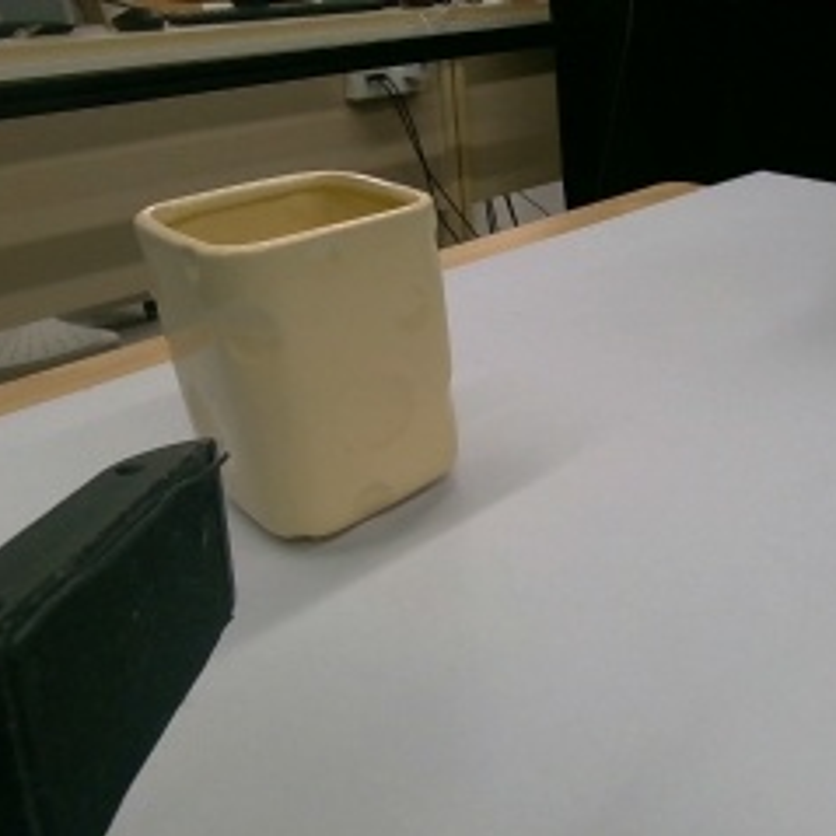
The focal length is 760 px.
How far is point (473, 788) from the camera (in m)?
0.19
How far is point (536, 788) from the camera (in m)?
0.19
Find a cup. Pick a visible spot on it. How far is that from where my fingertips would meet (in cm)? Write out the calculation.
Where the fingertips would meet: at (572, 470), depth ≈ 11.4 cm
Cup: at (306, 351), depth ≈ 23.3 cm
Forward = object depth - fingertip depth = 23.3 - 11.4 = 11.9 cm
Right of the fingertips ≈ -7.2 cm
Down from the fingertips ≈ -2.9 cm
Straight-line distance = √(forward² + right² + down²) = √(11.9² + (-7.2)² + (-2.9)²) = 14.2 cm
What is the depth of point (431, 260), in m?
0.26
